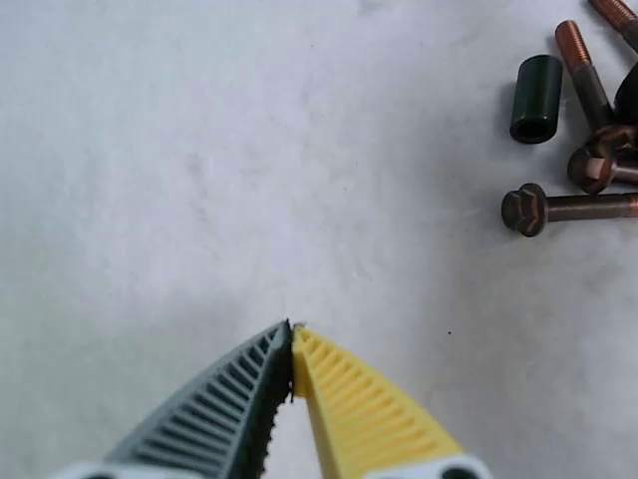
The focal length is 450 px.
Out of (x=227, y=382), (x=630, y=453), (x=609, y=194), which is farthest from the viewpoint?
(x=609, y=194)

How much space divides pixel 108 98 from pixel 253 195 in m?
0.085

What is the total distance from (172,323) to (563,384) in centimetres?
14.2

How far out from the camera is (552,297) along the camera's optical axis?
17.1cm

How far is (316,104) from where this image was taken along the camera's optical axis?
204 millimetres

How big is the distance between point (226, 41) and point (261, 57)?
21mm

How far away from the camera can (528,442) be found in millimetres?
153

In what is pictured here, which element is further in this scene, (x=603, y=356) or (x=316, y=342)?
(x=603, y=356)

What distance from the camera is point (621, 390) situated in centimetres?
15.9

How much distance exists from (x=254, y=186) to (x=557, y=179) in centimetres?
12.8

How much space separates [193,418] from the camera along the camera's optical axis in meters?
0.090

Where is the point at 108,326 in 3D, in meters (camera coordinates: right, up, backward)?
(-0.078, -0.032, -0.166)

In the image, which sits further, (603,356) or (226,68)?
(226,68)

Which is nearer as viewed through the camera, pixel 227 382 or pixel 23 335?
pixel 227 382

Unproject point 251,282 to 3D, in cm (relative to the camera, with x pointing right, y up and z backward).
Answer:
(-2.6, -1.6, -17.2)

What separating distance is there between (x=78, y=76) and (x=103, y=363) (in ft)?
0.445

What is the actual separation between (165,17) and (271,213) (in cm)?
12.7

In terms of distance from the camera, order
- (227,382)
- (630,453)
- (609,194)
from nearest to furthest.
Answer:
(227,382), (630,453), (609,194)

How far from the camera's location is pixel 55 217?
7.22 inches

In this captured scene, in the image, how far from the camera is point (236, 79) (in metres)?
0.211

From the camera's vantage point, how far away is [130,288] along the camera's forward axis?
171 mm

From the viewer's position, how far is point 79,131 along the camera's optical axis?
0.199 meters

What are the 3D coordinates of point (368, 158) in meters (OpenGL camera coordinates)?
(0.020, 0.035, -0.193)
